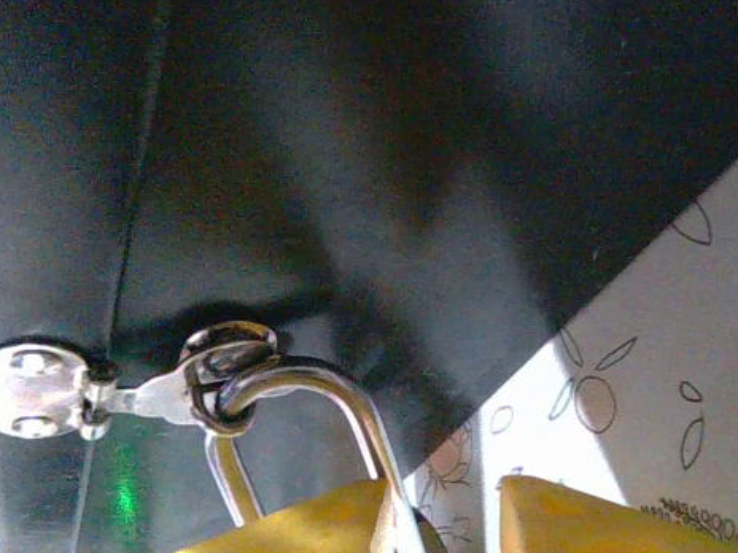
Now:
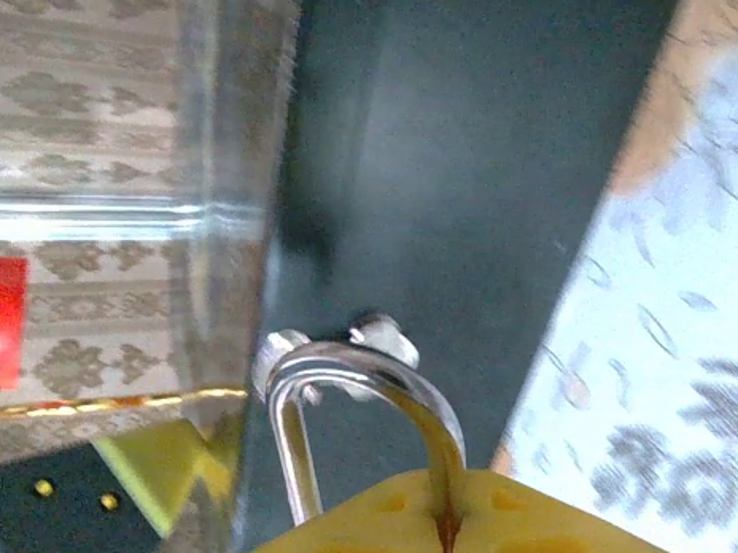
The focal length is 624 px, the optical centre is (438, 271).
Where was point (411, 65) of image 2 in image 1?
out of view
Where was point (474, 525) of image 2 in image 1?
on the gripper
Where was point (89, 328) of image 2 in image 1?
hidden
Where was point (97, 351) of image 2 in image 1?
hidden
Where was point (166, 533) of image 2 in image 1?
out of view
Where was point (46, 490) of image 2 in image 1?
out of view
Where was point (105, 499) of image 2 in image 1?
out of view
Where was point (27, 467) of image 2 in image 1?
out of view
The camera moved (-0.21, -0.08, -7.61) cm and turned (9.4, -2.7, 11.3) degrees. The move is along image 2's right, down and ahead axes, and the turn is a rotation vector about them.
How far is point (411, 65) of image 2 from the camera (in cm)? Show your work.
Match in image 1: out of view, so can't triangulate
Estimated depth ≈ 11.5 cm
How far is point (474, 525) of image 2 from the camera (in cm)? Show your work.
Match in image 1: it moves with the camera, so can't triangulate
Estimated depth ≈ 7.4 cm
